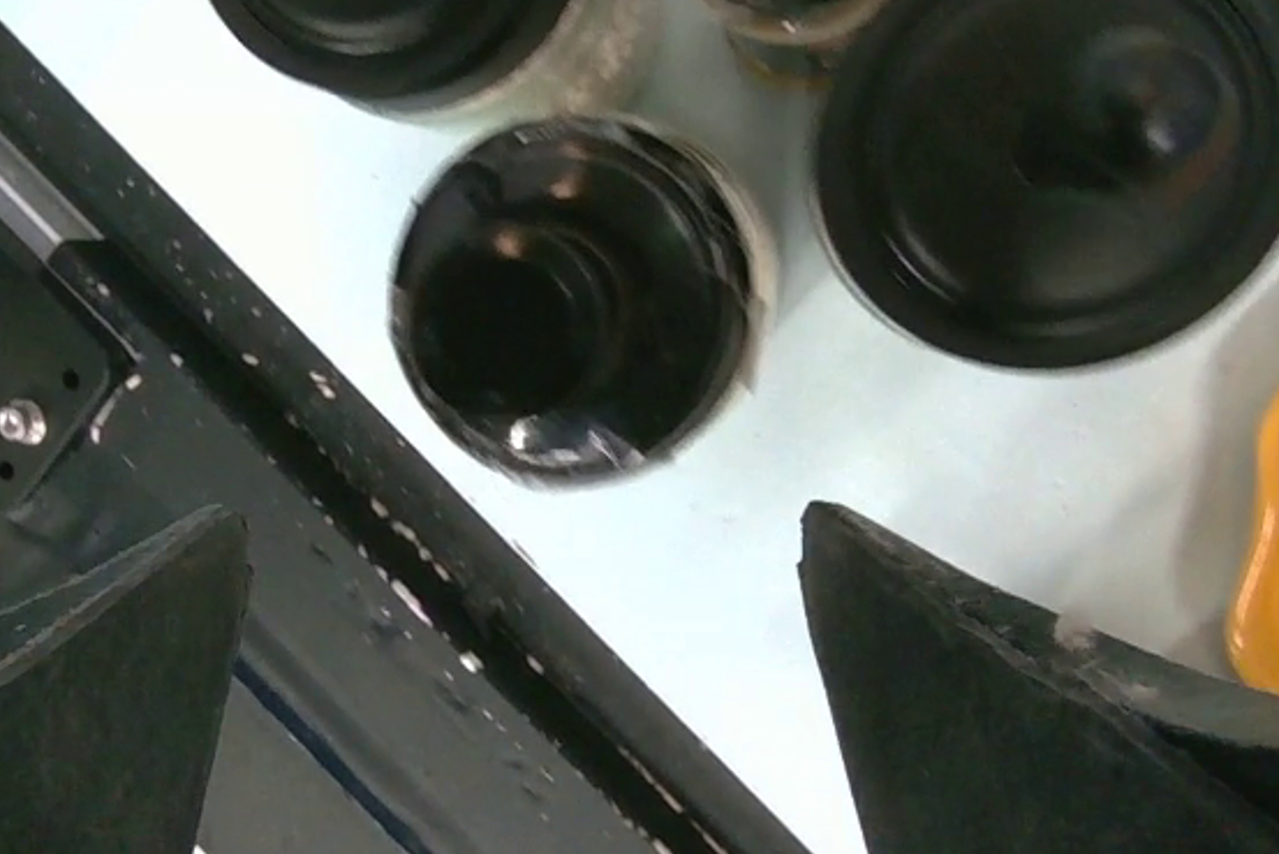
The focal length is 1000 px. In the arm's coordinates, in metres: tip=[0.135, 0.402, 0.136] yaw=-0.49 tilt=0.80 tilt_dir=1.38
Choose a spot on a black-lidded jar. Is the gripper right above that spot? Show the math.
Black-lidded jar: pixel (581, 299)
Where the gripper would land: (551, 505)
Error right in the image ~ 0.013 m
Error up in the image ~ 0.034 m
Image right, in the arm's axes = (cos(yaw), sin(yaw)) = (cos(-0.49), sin(-0.49)) = (0.882, -0.471)
Image up, in the arm's axes = (-sin(yaw), cos(yaw)) = (0.471, 0.882)
Move = error right * image right + error up * image up = 0.013 * (0.882, -0.471) + 0.034 * (0.471, 0.882) = (0.027, 0.024) m
Target = tip + move = (0.135, 0.402) + (0.027, 0.024) = (0.162, 0.426) m
Distance to move = sqrt(0.027**2 + 0.024**2) = 0.036 m
Lined up (within 0.02 m)? 0.036 >= 0.02, so no
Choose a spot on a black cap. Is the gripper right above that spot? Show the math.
Black cap: pixel (1067, 137)
Where the gripper would land: (551, 505)
Error right in the image ~ 0.072 m
Error up in the image ~ 0.054 m
Image right, in the arm's axes = (cos(yaw), sin(yaw)) = (cos(-0.49), sin(-0.49)) = (0.882, -0.471)
Image up, in the arm's axes = (-sin(yaw), cos(yaw)) = (0.471, 0.882)
Move = error right * image right + error up * image up = 0.072 * (0.882, -0.471) + 0.054 * (0.471, 0.882) = (0.089, 0.014) m
Target = tip + move = (0.135, 0.402) + (0.089, 0.014) = (0.224, 0.416) m
Distance to move = sqrt(0.089**2 + 0.014**2) = 0.090 m
Lined up (within 0.02 m)? 0.090 >= 0.02, so no
